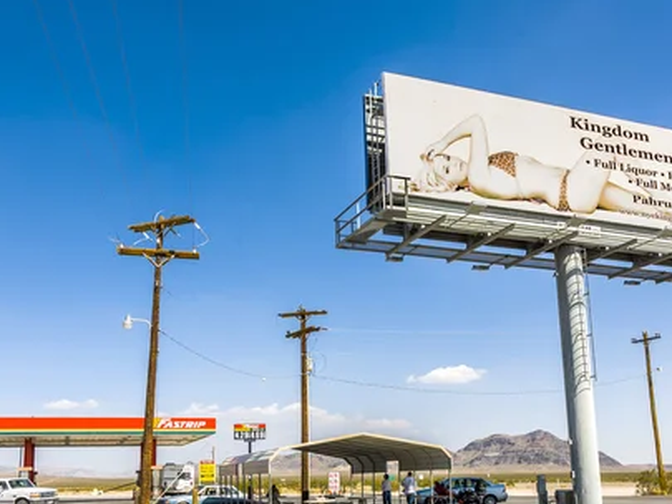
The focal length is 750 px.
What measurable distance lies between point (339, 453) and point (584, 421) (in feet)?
39.2

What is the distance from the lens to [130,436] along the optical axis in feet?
187

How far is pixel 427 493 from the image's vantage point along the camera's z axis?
36717 mm

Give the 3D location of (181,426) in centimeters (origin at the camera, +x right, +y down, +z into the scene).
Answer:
(-1149, 1312, 5658)

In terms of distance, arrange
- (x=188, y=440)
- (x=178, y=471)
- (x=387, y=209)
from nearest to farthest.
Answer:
1. (x=387, y=209)
2. (x=178, y=471)
3. (x=188, y=440)

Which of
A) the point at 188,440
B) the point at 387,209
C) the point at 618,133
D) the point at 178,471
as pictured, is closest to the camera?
the point at 387,209

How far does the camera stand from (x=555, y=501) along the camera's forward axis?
97.1ft

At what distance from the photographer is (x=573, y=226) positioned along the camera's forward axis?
28.3m

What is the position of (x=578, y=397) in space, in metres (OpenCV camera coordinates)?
(9.21, 5.51, 27.64)

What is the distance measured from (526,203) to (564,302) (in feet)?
14.3

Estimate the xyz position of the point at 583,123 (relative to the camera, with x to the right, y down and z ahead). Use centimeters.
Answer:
(1001, -521, 2973)

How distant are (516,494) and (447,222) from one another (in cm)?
3284

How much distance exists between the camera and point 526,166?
2822 centimetres

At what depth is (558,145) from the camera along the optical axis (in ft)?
94.9

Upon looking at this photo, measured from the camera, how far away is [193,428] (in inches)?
2240

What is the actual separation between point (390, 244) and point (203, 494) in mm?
19336

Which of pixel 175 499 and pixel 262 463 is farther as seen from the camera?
pixel 175 499

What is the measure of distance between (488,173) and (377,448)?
13270 mm

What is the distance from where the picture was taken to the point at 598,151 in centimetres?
2963

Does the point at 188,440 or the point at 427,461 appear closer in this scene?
the point at 427,461

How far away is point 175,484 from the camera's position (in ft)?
142

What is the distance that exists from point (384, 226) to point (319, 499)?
10.8 meters
